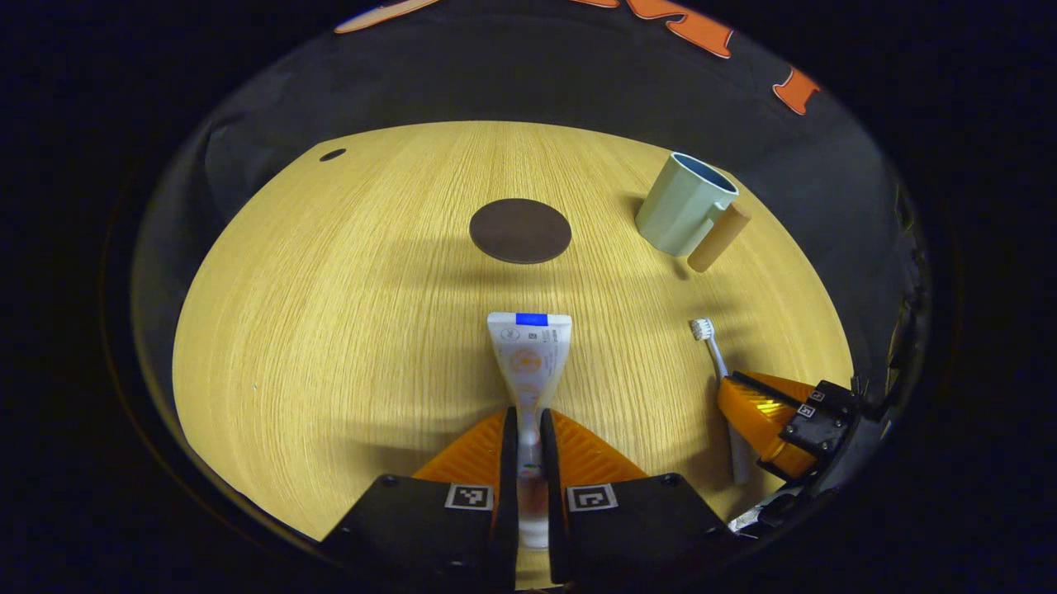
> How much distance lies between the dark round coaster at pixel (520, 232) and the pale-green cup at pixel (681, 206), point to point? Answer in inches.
Roughly 6.2 in.
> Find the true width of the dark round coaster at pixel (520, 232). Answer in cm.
9.7 cm or so.
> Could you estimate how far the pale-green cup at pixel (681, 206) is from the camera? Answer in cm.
20.3 cm, roughly.
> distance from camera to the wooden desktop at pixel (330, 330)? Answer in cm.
That's 16.4 cm.
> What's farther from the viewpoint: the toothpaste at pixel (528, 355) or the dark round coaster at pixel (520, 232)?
The dark round coaster is further.
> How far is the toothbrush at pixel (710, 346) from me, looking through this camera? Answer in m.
The depth is 0.195 m.
